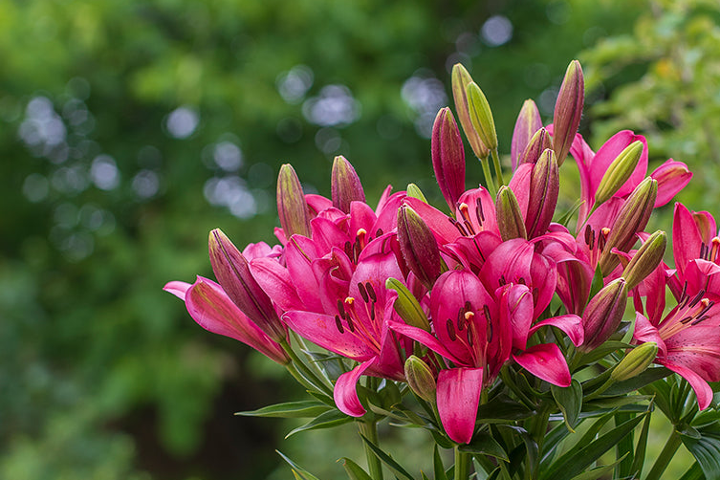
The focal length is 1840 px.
Prompt: The lily bud at (243, 286) is how far from the bouquet of pink lilies at (522, 359)?
Response: 19.0 centimeters

Prompt: Find the distance between the lily bud at (243, 286) and the camera.
Response: 113.1 centimeters

Prompt: Work out how long the lily bud at (243, 286) is.
Response: 7.8 centimeters

